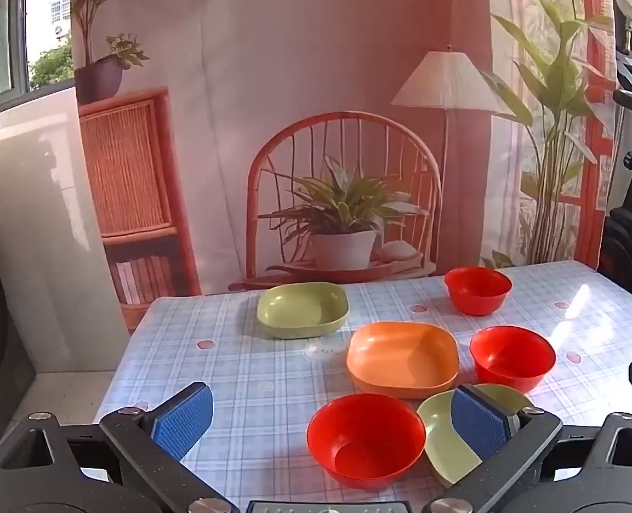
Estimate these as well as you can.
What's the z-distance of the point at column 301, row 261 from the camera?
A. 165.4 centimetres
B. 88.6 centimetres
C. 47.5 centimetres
B.
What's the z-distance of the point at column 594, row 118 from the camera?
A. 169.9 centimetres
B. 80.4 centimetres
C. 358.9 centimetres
B.
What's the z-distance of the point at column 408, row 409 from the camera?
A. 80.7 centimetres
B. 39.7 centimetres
B.
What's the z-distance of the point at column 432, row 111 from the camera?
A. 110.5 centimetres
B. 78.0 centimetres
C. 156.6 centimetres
B.
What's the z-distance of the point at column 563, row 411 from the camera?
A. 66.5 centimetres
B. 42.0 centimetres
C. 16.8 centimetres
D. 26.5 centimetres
B.
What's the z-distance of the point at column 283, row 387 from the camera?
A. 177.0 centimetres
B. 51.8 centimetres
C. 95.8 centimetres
B.
